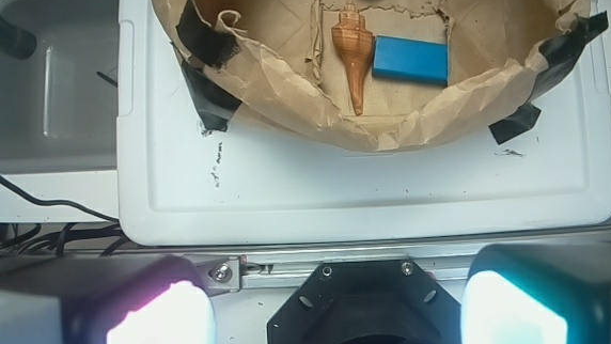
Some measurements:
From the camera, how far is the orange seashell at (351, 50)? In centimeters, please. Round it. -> 27 cm.
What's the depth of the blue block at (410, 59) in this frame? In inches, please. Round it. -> 11 in.
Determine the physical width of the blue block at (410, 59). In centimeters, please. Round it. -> 3 cm.
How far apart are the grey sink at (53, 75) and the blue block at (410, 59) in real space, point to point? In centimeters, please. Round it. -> 34 cm.
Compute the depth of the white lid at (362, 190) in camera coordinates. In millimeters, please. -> 284 mm.
